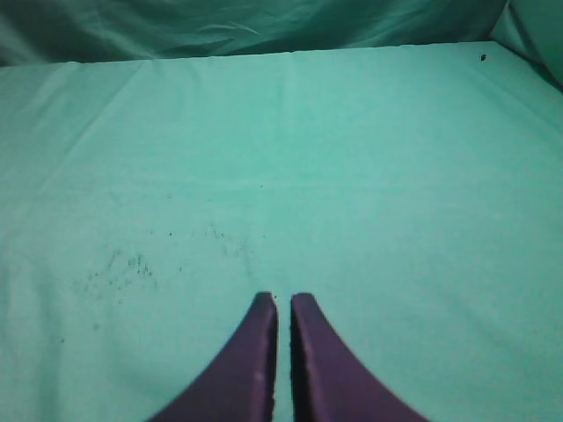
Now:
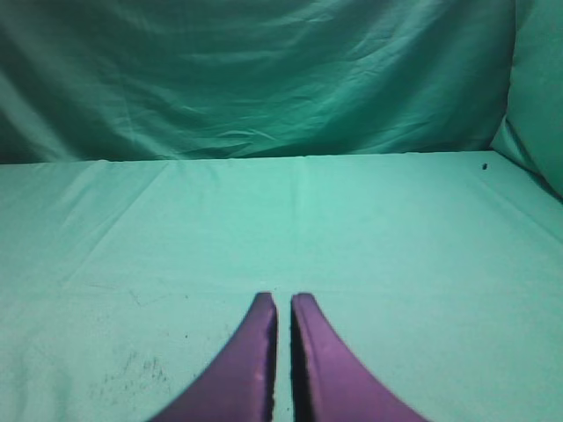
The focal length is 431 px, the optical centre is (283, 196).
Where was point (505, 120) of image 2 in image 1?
[508, 6]
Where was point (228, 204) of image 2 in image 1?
[210, 104]
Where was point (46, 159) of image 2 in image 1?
[12, 62]
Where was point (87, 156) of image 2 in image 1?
[55, 57]
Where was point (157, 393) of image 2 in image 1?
[144, 287]
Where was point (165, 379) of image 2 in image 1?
[151, 274]
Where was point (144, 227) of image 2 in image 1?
[121, 129]
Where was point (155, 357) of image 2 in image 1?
[139, 254]
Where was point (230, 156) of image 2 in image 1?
[211, 53]
